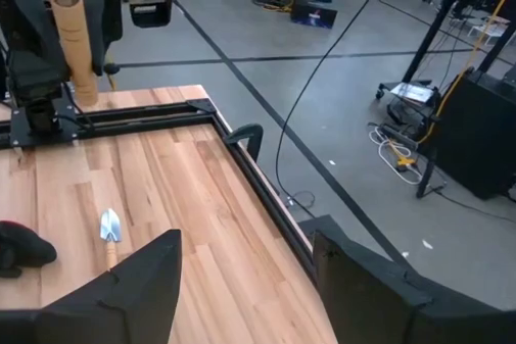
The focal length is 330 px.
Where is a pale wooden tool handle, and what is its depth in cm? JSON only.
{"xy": [68, 23], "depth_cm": 18.8}
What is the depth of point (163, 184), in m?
0.640
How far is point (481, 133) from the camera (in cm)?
195.2
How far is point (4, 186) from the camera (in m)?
0.584
